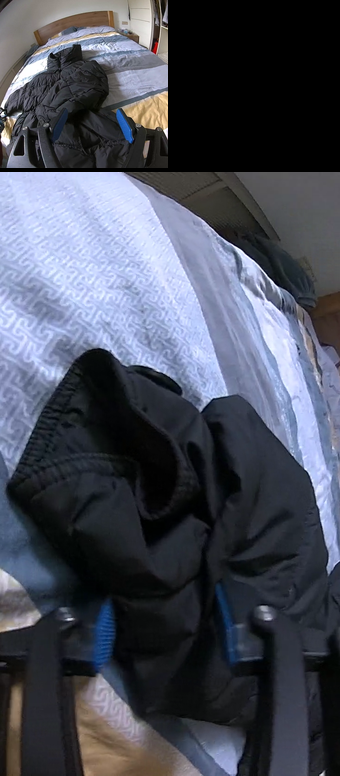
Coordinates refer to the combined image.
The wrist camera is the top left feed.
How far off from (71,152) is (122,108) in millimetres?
239

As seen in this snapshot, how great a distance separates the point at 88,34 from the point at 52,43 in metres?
0.701

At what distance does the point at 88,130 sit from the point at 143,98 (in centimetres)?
26.7

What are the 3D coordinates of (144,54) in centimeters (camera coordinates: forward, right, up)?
(47.7, 47.9, 25.0)

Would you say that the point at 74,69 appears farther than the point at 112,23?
No

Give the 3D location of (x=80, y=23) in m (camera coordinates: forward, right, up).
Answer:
(1.370, -0.104, 1.333)

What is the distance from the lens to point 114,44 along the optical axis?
29.27 inches

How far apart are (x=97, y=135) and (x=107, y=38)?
111.5 centimetres

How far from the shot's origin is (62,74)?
0.452m

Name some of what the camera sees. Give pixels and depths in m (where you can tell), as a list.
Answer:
- wooden headboard (77, 19)
- nightstand (131, 35): 1.267 m
- striped duvet (148, 80): 0.320 m
- black puffer jacket (71, 84): 0.297 m

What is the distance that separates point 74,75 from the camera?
1.106 ft

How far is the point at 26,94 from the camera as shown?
1.354ft

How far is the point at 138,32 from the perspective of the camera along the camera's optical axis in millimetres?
1188

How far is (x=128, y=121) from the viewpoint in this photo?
0.233 ft

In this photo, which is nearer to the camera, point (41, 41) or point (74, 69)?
point (74, 69)

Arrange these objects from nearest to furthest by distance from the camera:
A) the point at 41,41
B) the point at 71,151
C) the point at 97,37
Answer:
the point at 71,151
the point at 97,37
the point at 41,41

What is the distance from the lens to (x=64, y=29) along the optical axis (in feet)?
4.720

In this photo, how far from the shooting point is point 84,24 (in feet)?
4.584
